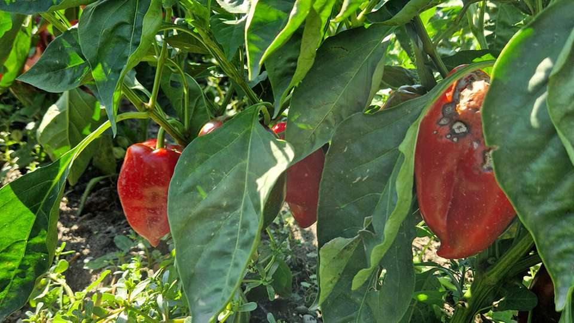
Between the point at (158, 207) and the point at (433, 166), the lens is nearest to the point at (433, 166).
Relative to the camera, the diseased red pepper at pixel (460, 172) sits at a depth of 54 cm.
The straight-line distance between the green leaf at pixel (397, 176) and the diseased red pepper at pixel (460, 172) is 7 cm.
